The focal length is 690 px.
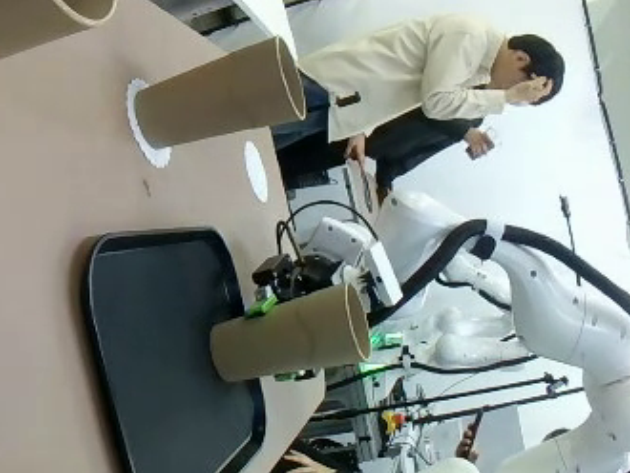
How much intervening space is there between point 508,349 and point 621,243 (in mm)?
1417

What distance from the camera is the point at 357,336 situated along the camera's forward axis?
0.69 meters

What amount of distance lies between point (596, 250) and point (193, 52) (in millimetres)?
3049

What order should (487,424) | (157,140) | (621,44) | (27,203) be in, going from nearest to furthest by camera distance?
1. (27,203)
2. (157,140)
3. (487,424)
4. (621,44)

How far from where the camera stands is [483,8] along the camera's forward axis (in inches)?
133.78

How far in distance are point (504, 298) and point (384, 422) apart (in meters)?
0.70

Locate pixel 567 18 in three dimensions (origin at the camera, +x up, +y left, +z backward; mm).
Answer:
(1166, -1340, -3376)

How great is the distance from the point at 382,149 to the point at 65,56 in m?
2.00

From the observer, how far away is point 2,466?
0.36 m

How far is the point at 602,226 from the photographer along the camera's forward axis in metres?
3.45

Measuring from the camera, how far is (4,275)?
41.2cm

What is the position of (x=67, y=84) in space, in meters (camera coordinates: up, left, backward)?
(0.133, 0.206, -0.552)

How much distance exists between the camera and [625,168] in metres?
3.87

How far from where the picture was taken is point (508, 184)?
11.230 ft

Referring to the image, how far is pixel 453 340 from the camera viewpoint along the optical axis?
8.276 feet

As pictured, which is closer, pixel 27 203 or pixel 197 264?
pixel 27 203

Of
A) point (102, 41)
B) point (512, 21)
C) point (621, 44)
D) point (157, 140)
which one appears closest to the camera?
point (102, 41)

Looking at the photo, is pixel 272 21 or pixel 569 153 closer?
pixel 272 21

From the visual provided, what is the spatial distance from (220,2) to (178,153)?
0.85 meters

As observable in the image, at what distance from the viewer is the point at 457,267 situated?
98.64 inches

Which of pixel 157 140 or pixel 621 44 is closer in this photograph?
pixel 157 140

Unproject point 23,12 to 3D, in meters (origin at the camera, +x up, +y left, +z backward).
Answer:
(0.089, 0.109, -0.240)

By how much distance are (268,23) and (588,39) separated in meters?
2.49
